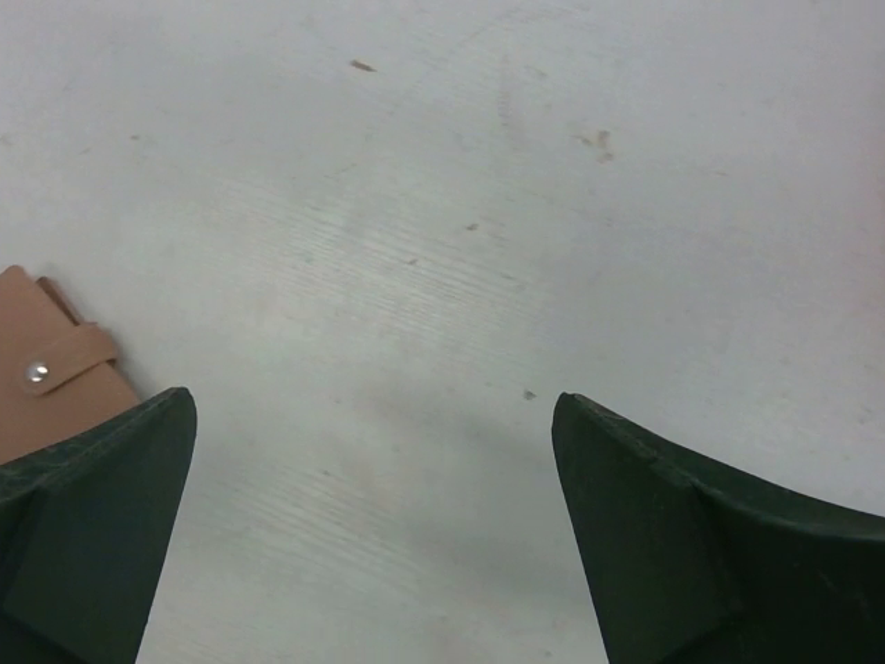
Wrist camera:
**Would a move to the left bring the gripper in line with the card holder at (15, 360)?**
Yes.

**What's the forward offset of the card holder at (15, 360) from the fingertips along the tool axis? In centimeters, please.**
Roughly 9.3cm ahead of the tips.

